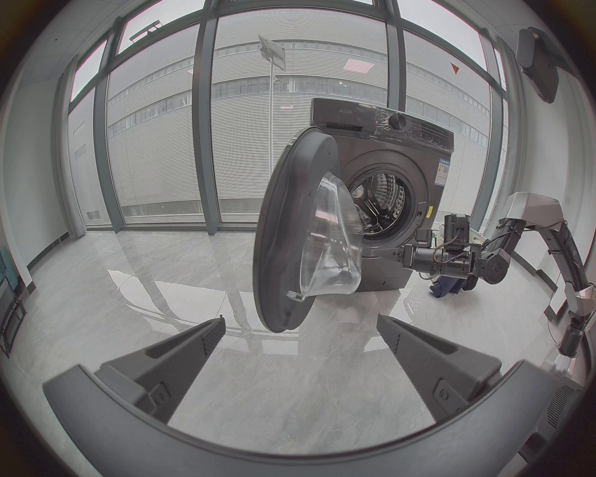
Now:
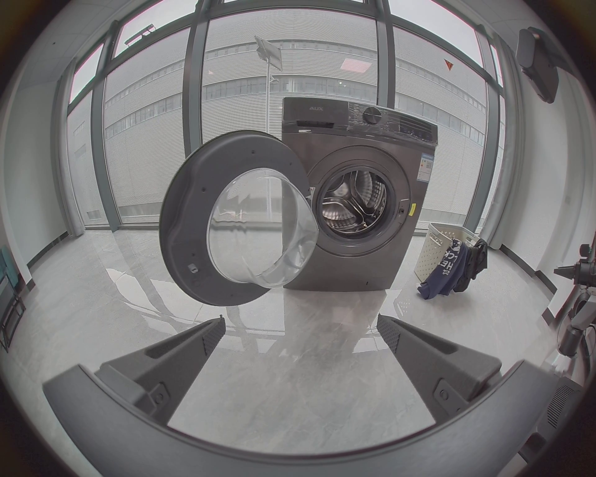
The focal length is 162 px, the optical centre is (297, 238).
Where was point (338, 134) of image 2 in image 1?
[366, 138]
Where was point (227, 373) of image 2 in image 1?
[253, 379]
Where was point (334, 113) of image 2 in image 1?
[362, 117]
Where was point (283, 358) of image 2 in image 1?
[310, 359]
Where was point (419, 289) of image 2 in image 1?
[431, 288]
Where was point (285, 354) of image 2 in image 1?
[311, 355]
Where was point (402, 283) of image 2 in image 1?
[414, 282]
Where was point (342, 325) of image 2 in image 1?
[363, 325]
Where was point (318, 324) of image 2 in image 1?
[340, 324]
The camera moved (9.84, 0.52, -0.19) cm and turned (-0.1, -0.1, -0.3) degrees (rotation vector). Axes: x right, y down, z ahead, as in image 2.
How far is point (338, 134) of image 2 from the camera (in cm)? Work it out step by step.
In image 1: (366, 138)
Lens distortion: too large to triangulate
Depth ≈ 46.5 cm
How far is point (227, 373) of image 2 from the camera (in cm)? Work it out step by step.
In image 1: (253, 379)
Lens distortion: too large to triangulate
Depth ≈ 44.3 cm
